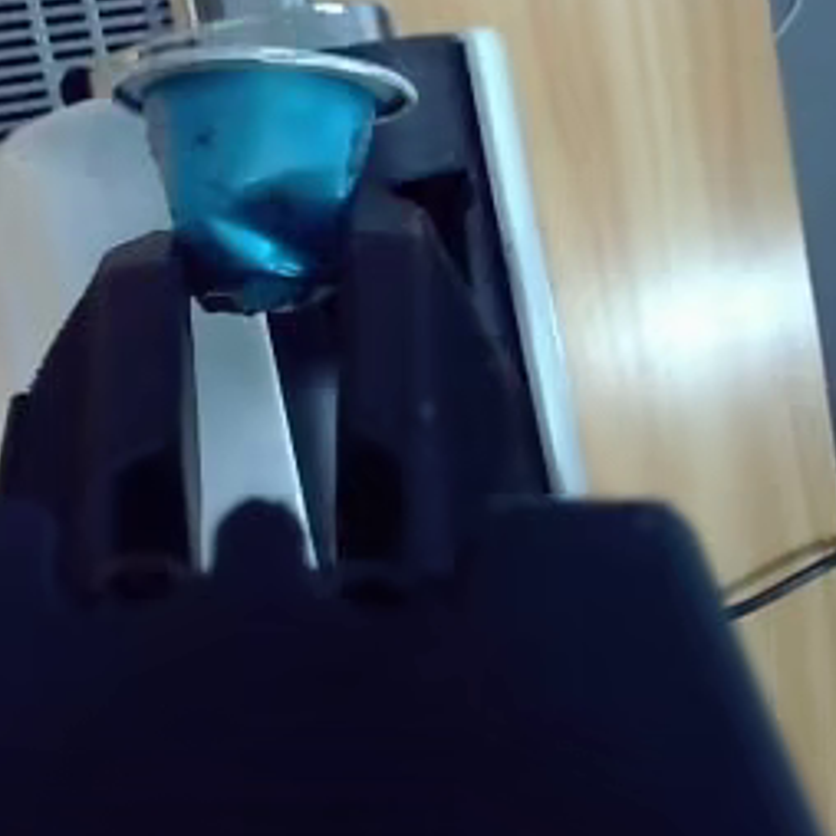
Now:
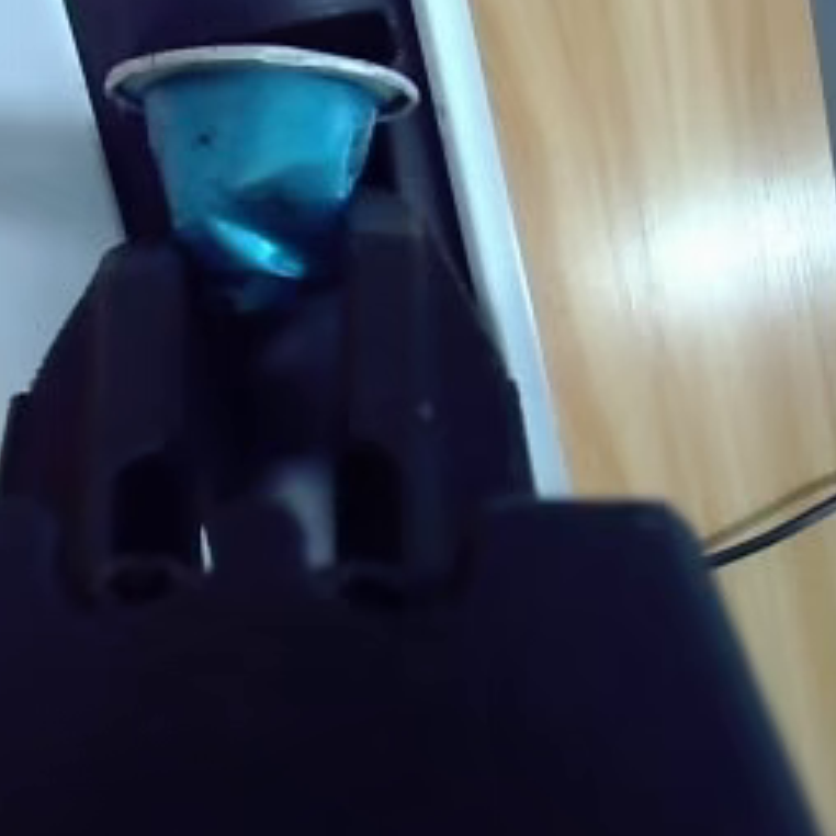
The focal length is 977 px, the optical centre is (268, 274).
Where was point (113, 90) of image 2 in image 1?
moved
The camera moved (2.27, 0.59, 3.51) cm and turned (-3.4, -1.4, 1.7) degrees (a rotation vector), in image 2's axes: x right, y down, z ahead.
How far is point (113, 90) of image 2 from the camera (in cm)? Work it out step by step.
Same point in image 1: it moved, so can't triangulate
Estimated depth ≈ 12.0 cm
